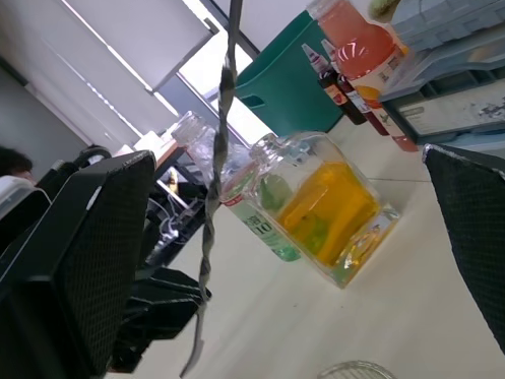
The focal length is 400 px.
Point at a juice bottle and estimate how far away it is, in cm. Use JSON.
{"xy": [370, 58], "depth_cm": 40.2}
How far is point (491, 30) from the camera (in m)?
0.308
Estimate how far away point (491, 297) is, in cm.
7.6
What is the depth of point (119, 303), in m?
0.078
